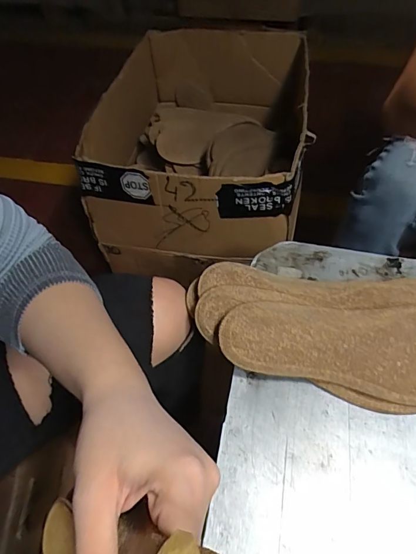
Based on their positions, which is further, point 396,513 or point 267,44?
point 267,44

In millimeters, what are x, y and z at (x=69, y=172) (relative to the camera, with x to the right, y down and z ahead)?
(-427, -322, 1215)

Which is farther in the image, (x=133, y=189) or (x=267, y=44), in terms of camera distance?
(x=267, y=44)

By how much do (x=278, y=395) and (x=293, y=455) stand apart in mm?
52

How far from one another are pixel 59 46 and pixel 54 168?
0.537m

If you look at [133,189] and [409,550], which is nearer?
[409,550]

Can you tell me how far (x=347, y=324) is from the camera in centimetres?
35.9

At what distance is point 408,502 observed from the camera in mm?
316

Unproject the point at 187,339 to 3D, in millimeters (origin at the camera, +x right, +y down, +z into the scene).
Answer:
(-22, 65, 411)

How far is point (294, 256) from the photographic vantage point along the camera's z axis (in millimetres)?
464

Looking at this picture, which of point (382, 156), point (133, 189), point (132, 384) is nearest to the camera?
point (132, 384)

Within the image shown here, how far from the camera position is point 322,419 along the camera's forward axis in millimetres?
354

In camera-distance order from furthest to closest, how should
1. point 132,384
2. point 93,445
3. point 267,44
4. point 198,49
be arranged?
point 198,49, point 267,44, point 132,384, point 93,445

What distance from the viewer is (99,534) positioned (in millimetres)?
182

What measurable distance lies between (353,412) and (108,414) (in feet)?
0.780

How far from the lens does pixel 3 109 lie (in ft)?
4.662

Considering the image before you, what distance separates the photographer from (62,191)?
4.039 feet

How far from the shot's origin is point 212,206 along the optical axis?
0.635m

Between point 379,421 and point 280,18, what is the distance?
1392 mm

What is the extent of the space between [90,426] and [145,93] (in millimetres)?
891

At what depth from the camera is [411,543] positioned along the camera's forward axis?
0.299m

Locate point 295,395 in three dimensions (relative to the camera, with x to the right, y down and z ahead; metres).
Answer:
(0.082, 0.111, 0.368)

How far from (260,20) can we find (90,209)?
1192 millimetres
